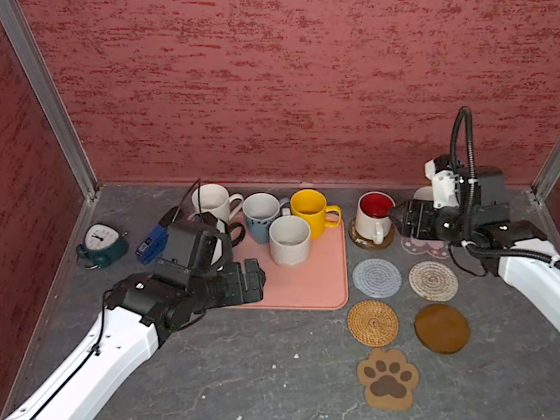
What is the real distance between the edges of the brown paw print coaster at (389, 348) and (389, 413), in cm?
12.2
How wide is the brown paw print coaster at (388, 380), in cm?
12.1
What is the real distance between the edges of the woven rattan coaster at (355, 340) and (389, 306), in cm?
10.6
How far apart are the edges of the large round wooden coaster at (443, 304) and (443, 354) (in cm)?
10.7
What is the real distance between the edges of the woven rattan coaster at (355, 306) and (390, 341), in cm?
10.1
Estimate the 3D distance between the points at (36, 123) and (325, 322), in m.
0.766
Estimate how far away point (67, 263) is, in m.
1.151
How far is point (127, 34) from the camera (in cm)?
94.9
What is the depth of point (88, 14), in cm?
92.3
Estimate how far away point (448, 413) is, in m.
0.876
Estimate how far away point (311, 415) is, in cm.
86.9
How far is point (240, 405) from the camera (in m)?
0.884
